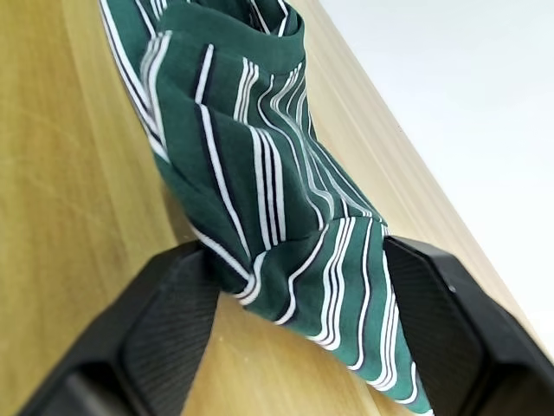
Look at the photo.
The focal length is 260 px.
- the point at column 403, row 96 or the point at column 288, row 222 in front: point at column 288, row 222
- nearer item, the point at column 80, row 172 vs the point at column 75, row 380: point at column 75, row 380
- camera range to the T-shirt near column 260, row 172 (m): 0.106
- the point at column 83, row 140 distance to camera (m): 0.112
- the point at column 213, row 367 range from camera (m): 0.104
